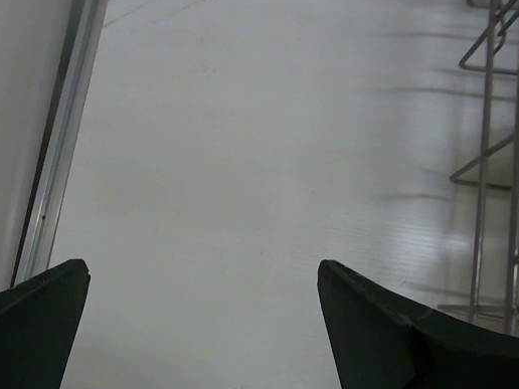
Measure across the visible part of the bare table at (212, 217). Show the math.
Physical span ≈ 39.2 cm
Opposite edges: (62, 208), (473, 234)
Span in the image = √((473 - 62)² + (234 - 208)²) = 412 px
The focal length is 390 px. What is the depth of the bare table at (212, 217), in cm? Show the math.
Depth = focal length × physical span / span in the image = 390 × 39.2 / 412 = 37.1 cm
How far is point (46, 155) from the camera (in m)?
0.460
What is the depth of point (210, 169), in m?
0.389
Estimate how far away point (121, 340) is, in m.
0.364
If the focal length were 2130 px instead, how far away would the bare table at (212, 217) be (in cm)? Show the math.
Depth = focal length × physical span / span in the image = 2130 × 39.2 / 412 = 202.7 cm
